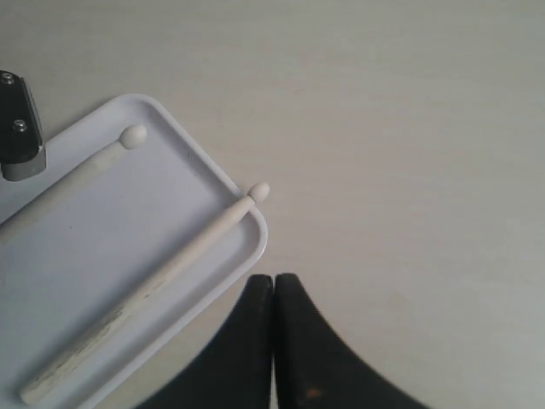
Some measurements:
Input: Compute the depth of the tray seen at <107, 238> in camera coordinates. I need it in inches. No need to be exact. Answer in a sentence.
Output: Seen from the camera, the tray seen at <107, 238> lies at a depth of 14 inches.
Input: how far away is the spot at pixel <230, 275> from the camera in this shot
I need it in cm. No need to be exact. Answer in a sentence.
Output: In this image, the depth of the spot at pixel <230, 275> is roughly 33 centimeters.
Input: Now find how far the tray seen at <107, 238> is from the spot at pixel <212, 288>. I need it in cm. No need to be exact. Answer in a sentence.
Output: The estimated distance from the tray seen at <107, 238> to the spot at pixel <212, 288> is 9 centimeters.
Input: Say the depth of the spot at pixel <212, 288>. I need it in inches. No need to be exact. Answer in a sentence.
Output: Measured from the camera, the spot at pixel <212, 288> is 13 inches away.
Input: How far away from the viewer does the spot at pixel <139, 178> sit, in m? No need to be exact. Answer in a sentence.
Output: The spot at pixel <139, 178> appears at a camera distance of 0.36 meters.
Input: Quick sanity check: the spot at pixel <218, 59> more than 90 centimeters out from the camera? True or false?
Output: false
